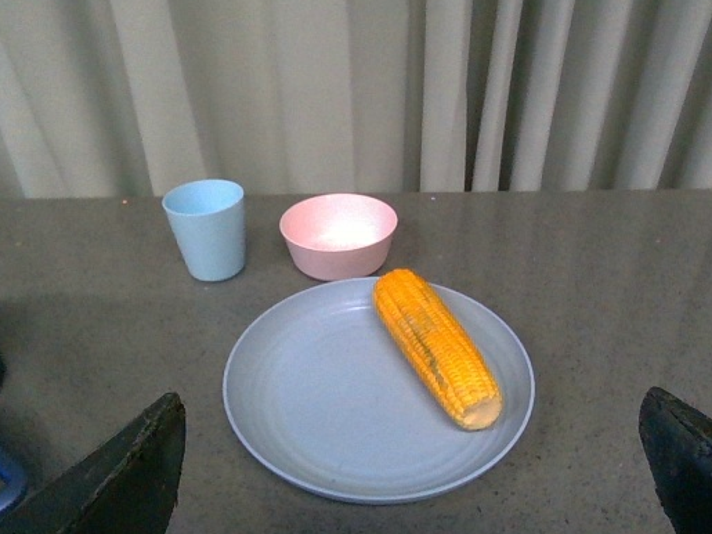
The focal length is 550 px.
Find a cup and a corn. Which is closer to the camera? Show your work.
Cup: pixel (206, 219), depth ≈ 50.1 cm
Corn: pixel (418, 320), depth ≈ 42.0 cm
Compare the depths: 42.0 < 50.1
Answer: corn
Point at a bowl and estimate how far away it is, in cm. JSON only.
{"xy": [339, 234], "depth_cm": 60.8}
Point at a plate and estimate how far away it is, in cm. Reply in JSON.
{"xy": [326, 403], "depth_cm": 41.0}
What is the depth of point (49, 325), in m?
0.501
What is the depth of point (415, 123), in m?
0.696
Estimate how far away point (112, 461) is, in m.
0.078
